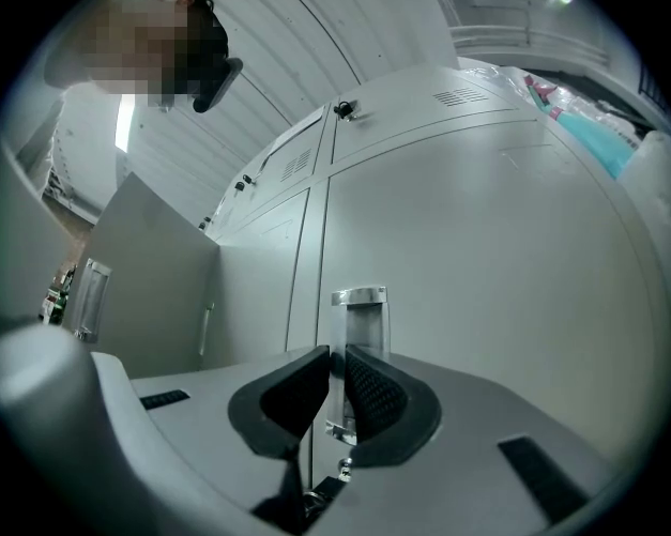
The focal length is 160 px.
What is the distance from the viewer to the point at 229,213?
403 millimetres

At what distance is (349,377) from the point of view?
0.096m

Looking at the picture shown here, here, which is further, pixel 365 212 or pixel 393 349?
pixel 365 212

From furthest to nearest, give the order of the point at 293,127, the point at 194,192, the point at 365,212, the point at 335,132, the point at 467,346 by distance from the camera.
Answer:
the point at 194,192 > the point at 293,127 > the point at 335,132 > the point at 365,212 > the point at 467,346

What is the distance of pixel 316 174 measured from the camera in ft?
0.682

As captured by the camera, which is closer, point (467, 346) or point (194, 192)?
point (467, 346)

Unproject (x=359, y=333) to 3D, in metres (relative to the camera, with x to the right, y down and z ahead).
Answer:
(0.016, 0.046, 0.109)

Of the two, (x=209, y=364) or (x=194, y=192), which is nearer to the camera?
(x=209, y=364)

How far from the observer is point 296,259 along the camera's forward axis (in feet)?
0.527

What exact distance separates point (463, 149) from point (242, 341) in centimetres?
29.9

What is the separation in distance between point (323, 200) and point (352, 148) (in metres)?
0.095

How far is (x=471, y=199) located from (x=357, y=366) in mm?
133

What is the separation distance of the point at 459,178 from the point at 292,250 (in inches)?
6.54

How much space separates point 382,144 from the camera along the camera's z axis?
0.158m

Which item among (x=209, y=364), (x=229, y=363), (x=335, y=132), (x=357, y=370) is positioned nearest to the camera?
(x=357, y=370)

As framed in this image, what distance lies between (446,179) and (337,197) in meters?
0.104

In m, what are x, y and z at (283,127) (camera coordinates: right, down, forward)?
(-0.512, -1.359, 1.236)

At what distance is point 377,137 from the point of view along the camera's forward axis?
0.556ft

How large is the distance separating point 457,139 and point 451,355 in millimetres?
181

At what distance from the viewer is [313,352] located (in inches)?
3.72

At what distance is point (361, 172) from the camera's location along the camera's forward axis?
6.19 inches

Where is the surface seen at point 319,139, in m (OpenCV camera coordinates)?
(-0.032, -0.248, 0.263)

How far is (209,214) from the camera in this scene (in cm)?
230.9
